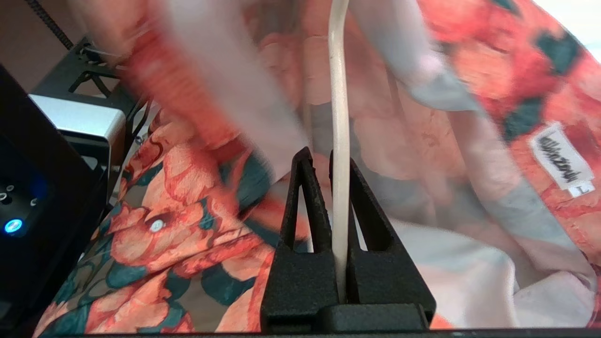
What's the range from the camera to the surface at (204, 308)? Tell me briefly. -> About 23.5cm from the camera.
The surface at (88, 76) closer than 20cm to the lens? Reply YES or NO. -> NO
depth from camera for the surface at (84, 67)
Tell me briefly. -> 50.5cm.
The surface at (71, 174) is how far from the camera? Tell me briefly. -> Roughly 36.1cm from the viewpoint.
